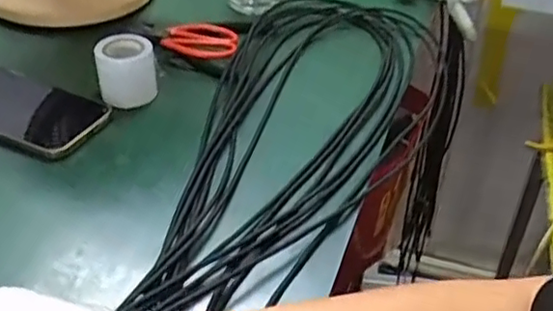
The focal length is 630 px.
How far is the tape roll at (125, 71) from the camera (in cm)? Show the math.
Edge pixels: (125, 33), (125, 109)
True size ≈ 7.1 cm
Apparent size = 109 − 33 = 76 px
Depth = focal length × true size ÷ apparent size = 630 × 7.1 ÷ 76 = 58.9 cm
